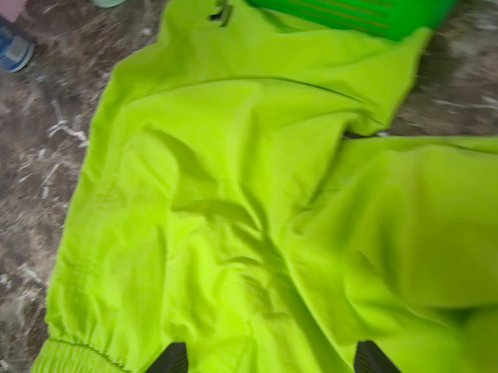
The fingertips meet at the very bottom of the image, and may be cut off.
| fingertip-to-cloth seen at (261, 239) lateral offset | 0.3 in to the left. |
